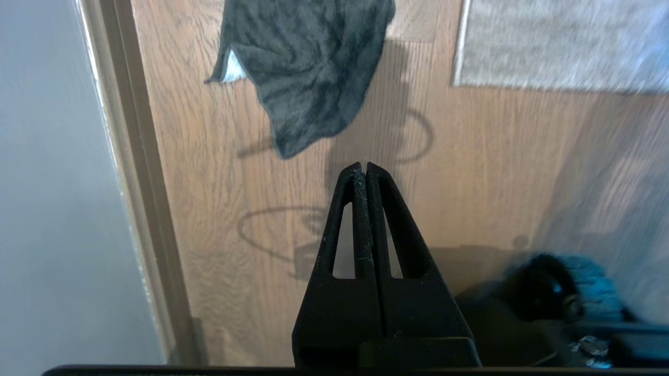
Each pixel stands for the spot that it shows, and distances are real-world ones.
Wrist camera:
**What's the as-the-crow-flies distance from point (607,319) to point (512,56)? A rough figure will do.**
343 mm

**Point (593,299) is less than 200 mm from camera, true? Return a boolean.**
false

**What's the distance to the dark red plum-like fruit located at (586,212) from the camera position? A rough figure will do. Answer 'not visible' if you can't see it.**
not visible

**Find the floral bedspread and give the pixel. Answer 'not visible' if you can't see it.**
not visible

